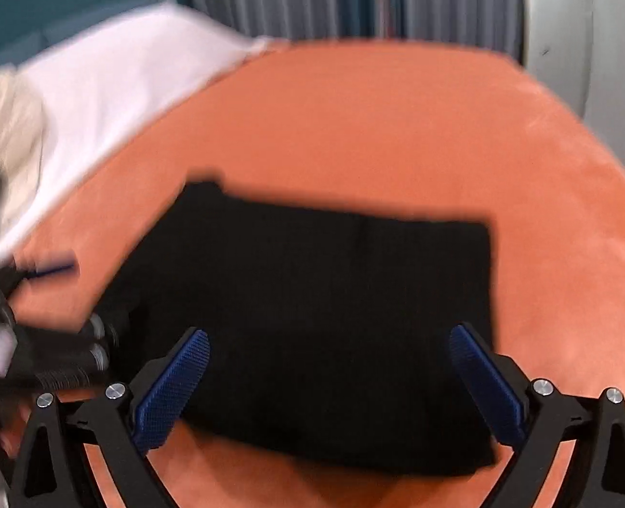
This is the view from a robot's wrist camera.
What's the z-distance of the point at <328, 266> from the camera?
~8.5 in
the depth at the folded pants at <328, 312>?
~7.5 in
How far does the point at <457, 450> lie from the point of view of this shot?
~4.7 in
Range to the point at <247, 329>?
~7.4 in
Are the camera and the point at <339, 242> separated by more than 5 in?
yes
